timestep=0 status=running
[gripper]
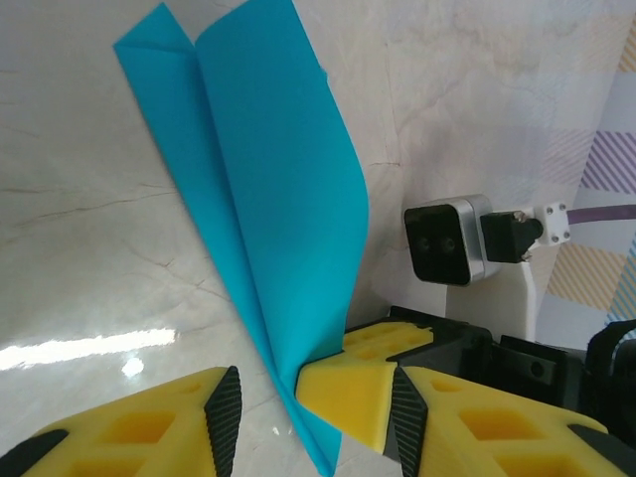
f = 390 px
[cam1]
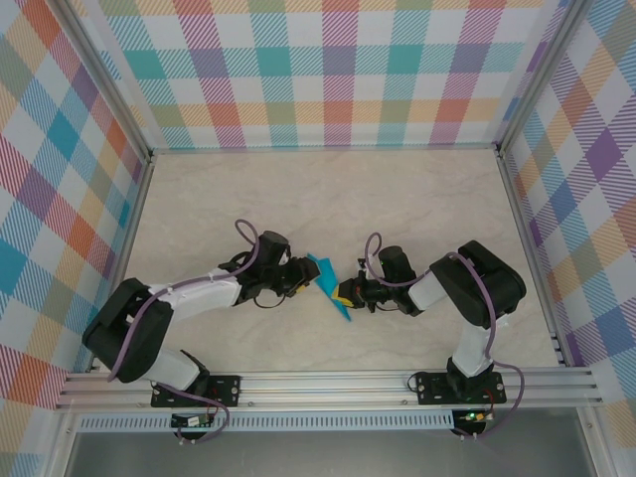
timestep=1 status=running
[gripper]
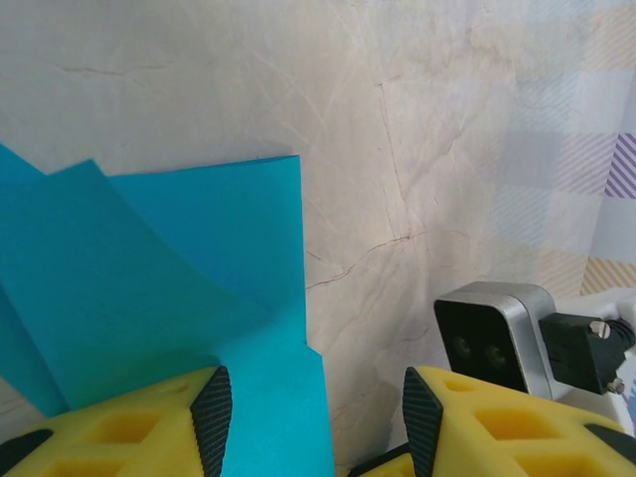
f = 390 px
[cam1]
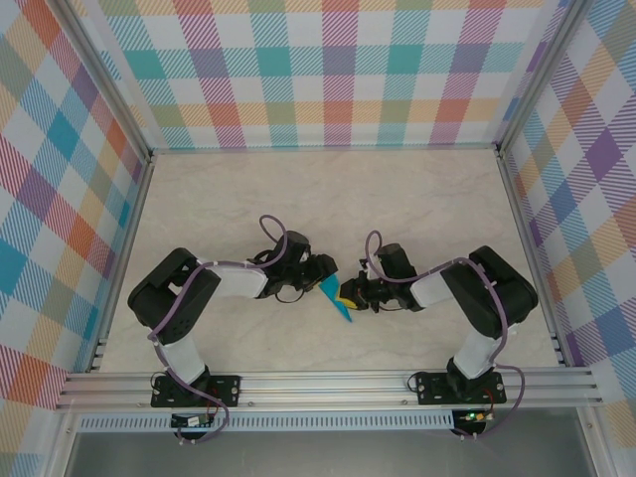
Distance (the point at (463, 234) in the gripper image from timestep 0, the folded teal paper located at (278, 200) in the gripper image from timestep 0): 9.8 centimetres.
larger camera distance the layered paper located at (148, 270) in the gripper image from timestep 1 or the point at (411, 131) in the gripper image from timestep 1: The point at (411, 131) in the gripper image from timestep 1.
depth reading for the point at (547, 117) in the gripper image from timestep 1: 25.2 centimetres.
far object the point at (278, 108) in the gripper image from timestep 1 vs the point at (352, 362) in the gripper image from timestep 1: The point at (352, 362) in the gripper image from timestep 1.
